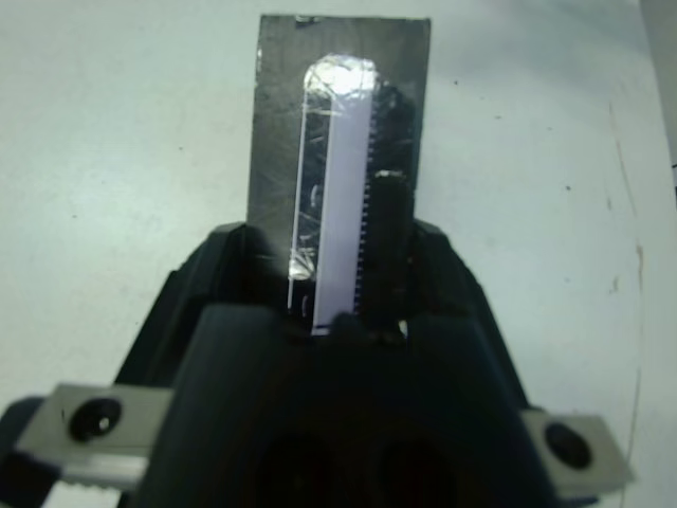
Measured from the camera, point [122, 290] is 0.119 m away.
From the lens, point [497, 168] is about 0.161 m away.
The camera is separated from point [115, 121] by 0.131 m.
